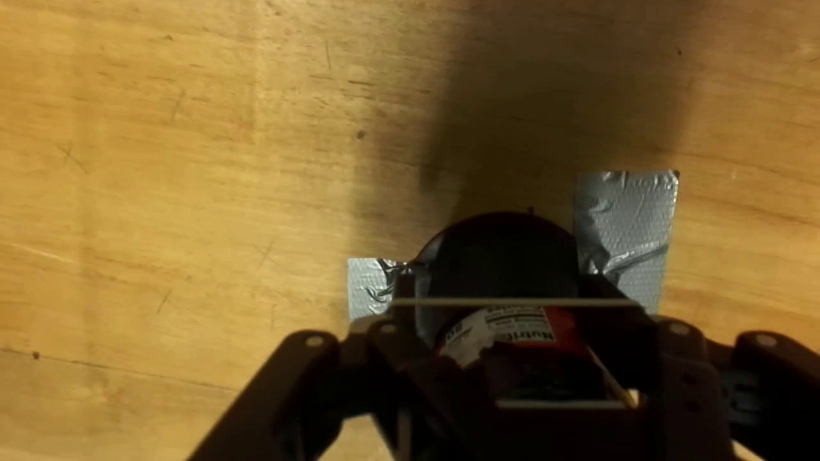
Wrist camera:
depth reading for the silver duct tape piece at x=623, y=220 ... 0.239 m.
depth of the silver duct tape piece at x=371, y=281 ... 0.257 m.
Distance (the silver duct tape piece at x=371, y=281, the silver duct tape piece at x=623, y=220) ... 0.135 m.
